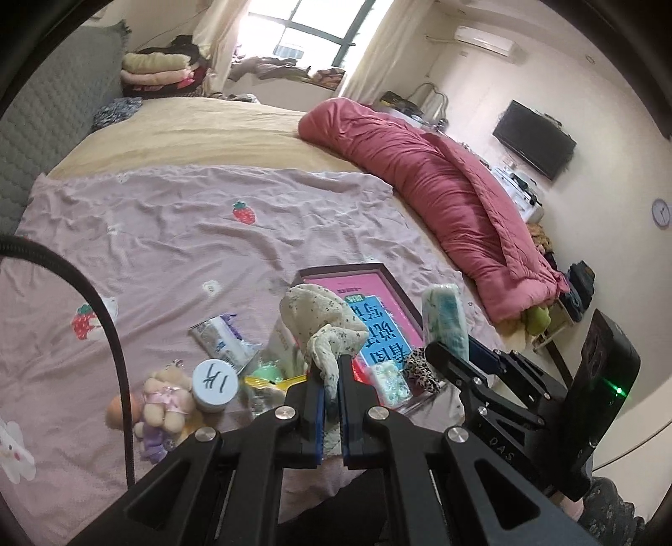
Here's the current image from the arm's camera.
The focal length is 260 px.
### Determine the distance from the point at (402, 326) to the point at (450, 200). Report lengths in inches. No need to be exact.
About 22 inches

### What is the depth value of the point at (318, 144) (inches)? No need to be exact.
About 43 inches

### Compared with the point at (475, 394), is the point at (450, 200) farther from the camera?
Yes

